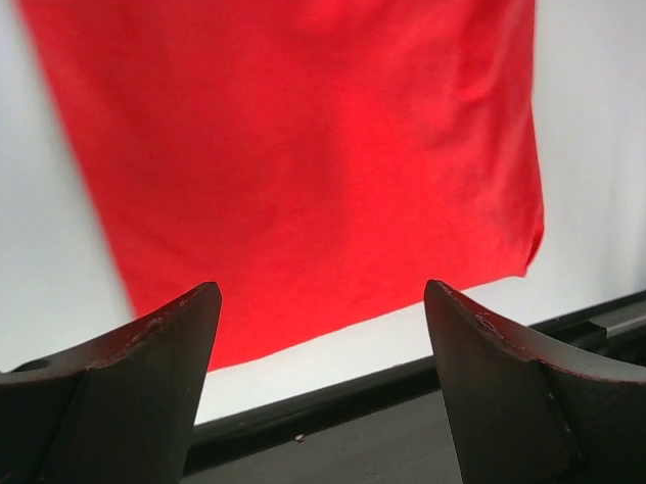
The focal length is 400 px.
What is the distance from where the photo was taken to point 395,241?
26.6 cm

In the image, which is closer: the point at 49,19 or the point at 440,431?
the point at 49,19

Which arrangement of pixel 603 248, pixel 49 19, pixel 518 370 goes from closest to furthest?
pixel 518 370
pixel 49 19
pixel 603 248

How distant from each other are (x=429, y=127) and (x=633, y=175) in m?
0.227

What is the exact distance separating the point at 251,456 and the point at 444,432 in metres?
0.169

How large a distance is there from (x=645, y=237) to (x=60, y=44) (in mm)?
481

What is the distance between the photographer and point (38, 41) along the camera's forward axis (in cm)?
18.4

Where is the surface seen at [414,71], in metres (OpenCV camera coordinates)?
(0.056, -0.104, 0.240)

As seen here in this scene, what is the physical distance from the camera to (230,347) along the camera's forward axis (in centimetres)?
25.2

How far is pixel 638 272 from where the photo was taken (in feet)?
1.251

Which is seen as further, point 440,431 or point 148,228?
point 440,431

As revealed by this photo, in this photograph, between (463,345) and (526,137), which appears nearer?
(463,345)

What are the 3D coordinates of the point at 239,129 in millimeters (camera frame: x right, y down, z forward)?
(-46, -63, 219)

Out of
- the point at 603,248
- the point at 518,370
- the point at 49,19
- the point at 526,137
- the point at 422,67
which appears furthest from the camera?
the point at 603,248

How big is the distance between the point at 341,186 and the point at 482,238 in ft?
0.392

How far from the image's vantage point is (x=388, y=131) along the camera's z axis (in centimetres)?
24.6

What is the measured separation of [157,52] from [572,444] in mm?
221

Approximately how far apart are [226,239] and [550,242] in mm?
269

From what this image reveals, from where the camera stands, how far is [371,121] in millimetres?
241

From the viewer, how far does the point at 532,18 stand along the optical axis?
0.266 m

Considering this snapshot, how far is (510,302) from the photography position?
1.093ft

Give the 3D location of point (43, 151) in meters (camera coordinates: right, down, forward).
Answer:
(-0.143, -0.046, 0.199)

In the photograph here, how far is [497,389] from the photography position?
0.285ft
